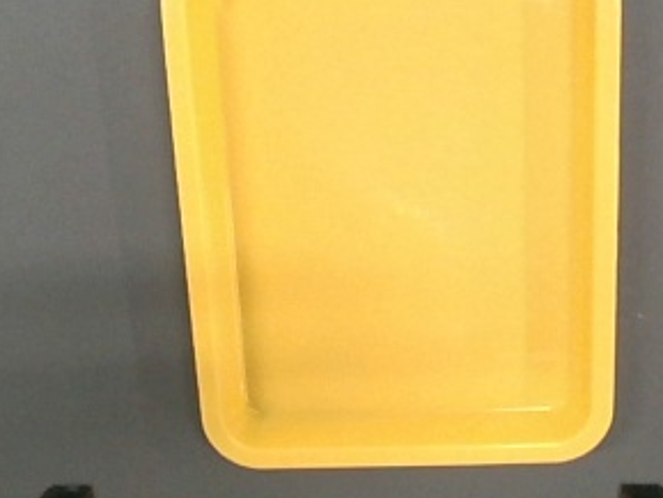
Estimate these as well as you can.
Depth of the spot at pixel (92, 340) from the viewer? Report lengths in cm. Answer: Roughly 61.5 cm.
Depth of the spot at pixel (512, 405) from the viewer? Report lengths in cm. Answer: Roughly 59.4 cm.
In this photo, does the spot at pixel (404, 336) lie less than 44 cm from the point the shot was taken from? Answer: No.
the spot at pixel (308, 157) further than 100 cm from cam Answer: No.
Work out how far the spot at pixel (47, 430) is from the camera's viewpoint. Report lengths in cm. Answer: Roughly 63.7 cm.
